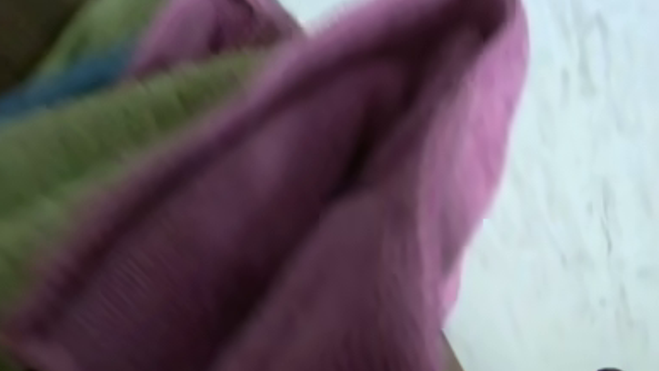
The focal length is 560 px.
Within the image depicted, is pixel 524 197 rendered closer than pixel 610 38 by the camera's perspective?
No

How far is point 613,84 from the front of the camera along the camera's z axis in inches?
12.26

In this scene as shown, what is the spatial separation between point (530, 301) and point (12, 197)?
0.423 meters

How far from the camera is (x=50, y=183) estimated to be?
11.8 centimetres

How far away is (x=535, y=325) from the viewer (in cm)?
47.8

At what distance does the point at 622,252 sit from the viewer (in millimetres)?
394

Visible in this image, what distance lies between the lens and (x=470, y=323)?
0.500 metres

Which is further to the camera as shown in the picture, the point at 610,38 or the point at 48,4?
the point at 610,38

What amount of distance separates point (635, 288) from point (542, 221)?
0.098 meters

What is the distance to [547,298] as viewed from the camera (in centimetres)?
44.8

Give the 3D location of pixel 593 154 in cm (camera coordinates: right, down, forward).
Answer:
(16.4, -1.9, 34.6)

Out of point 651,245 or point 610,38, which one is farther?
point 651,245

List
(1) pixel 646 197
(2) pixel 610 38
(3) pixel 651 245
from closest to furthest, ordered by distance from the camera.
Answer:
(2) pixel 610 38, (1) pixel 646 197, (3) pixel 651 245

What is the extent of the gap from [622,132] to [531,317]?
202 mm

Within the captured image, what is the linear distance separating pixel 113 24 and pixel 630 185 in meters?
0.316

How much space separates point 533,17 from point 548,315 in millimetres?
270

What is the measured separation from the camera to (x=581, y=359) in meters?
0.496

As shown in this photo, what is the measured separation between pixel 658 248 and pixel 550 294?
90 millimetres

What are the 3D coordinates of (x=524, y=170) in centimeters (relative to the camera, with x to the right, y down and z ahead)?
(12.9, -1.0, 36.6)

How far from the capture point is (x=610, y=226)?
381mm

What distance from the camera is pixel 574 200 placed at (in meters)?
0.374

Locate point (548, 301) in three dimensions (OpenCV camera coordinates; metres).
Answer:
(0.179, 0.095, 0.450)

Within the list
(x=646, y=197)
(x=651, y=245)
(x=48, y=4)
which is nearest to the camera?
(x=48, y=4)
